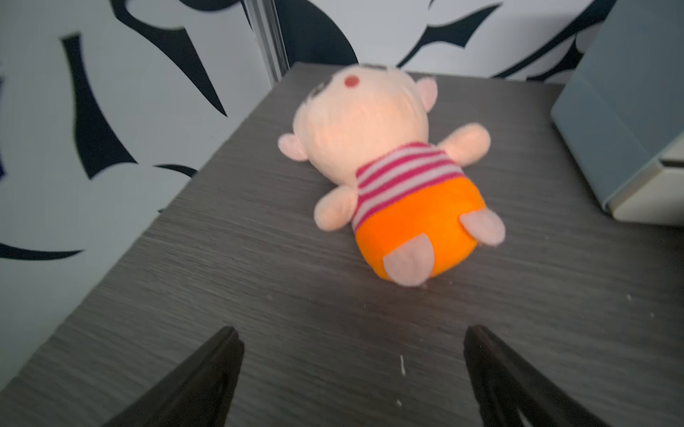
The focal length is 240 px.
Prompt: Shift needed to aim at the orange plush doll at (389, 177), excluding any forward motion?
Response: Roughly 2.8 centimeters to the right and 3.3 centimeters up.

Prompt: How far ahead of the fingertips, along the approach axis, is the orange plush doll at (389, 177)?
Response: 8.8 centimeters.

